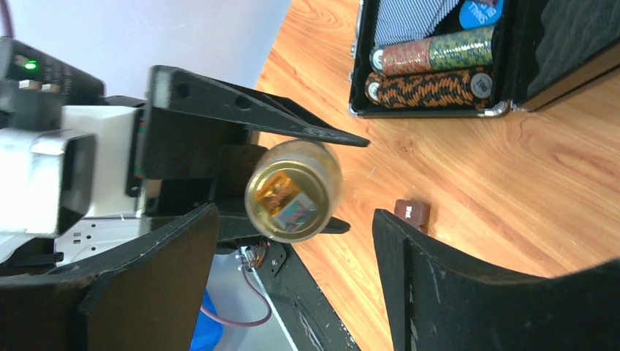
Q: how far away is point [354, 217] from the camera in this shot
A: It's about 487 mm away.
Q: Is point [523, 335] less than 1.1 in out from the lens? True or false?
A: false
